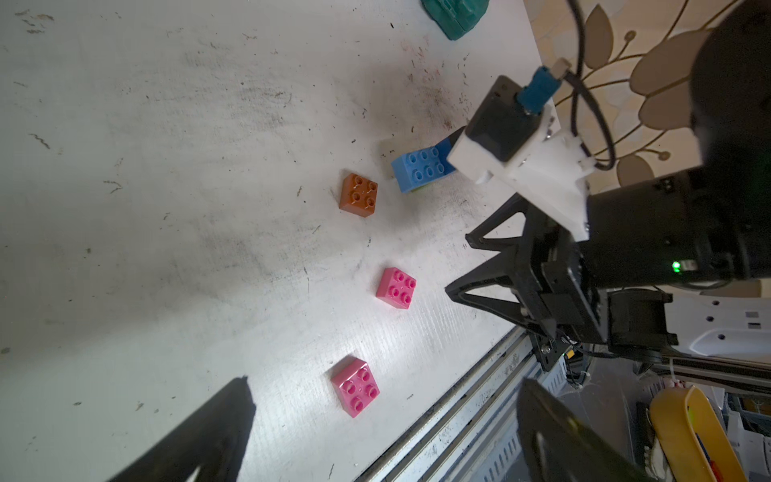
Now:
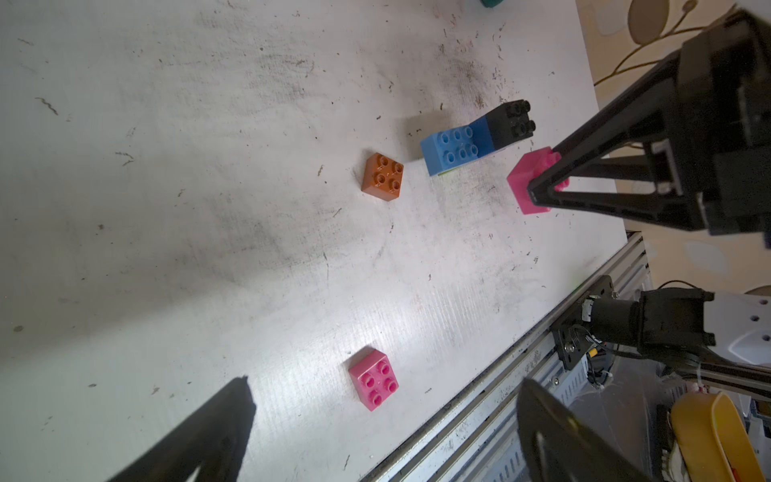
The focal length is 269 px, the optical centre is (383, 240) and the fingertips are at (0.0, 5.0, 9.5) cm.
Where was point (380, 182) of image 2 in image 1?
[356, 199]
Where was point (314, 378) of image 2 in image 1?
[297, 388]
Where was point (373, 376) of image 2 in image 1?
[354, 383]
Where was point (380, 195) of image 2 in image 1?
[357, 211]
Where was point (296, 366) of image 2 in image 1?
[279, 377]
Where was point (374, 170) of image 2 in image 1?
[349, 189]
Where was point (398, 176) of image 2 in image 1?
[372, 193]
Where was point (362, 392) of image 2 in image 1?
[344, 400]
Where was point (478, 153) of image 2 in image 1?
[444, 170]
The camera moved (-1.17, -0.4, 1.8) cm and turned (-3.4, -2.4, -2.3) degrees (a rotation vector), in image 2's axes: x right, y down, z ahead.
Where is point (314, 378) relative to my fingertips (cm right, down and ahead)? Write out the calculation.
In image 1: (297, 388)
Lens distortion: small
Without the rotation = (297, 388) rotated by (3.4, 2.4, 2.3) degrees = (306, 363)
Shift in y = 363 − 378 = -15 px
Pixels from centre = 363 − 240 = 123 px
Depth = (focal length × move down − pixels from centre × move ahead) / shift = (269 × (-0.4) − 123 × 1.8) / (-15) = (-107.6 − 221.4) / (-15) = -329 / (-15) = 21.9 cm
Right of the camera ≈ -5.6 cm
Down from the camera ≈ 10.5 cm
Offset = (right, down, depth) − fingertips = (-5.6, 10.5, 21.9) − (0.0, 5.0, 9.5) = (-5.6, 5.5, 12.4) cm
Between the fingers? no
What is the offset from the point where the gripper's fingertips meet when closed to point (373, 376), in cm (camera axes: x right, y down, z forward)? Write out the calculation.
In image 1: (354, 383)
Lens distortion: small
Without the rotation = (354, 383) rotated by (3.4, 2.4, 2.3) degrees = (361, 362)
Shift in y = 362 − 376 = -14 px
Pixels from centre = 362 − 240 = 122 px
Depth = (focal length × move down − pixels from centre × move ahead) / shift = (269 × (-0.4) − 122 × 1.8) / (-14) = (-107.6 − 219.6) / (-14) = -327.2 / (-14) = 23.4 cm
Right of the camera ≈ -0.9 cm
Down from the camera ≈ 11.0 cm
Offset = (right, down, depth) − fingertips = (-0.9, 11.0, 23.4) − (0.0, 5.0, 9.5) = (-0.9, 6.0, 13.9) cm
Between the fingers? no
